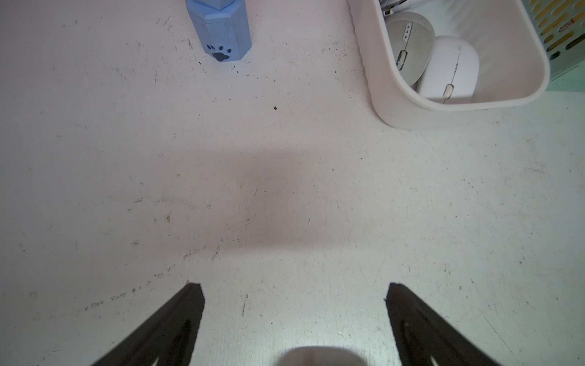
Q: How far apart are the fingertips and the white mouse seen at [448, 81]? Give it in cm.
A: 26.6 cm
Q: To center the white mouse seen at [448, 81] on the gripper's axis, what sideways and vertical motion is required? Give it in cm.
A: right 17.3 cm, up 7.7 cm
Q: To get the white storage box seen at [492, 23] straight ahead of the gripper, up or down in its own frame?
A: up
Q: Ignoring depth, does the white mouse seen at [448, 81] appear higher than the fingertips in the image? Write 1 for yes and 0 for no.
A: 1
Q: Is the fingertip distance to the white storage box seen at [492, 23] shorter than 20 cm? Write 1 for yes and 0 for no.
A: 0
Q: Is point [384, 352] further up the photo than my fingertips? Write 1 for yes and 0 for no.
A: 0
